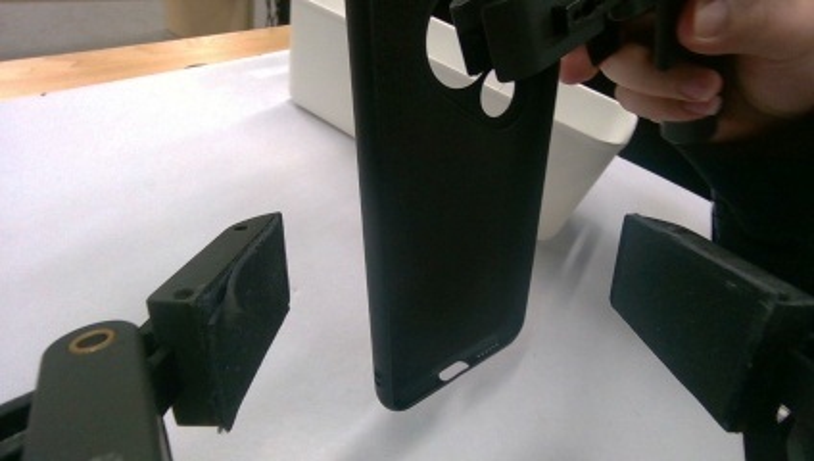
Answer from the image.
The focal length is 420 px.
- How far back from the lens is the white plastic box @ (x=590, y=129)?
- Estimated at 33.3 centimeters.
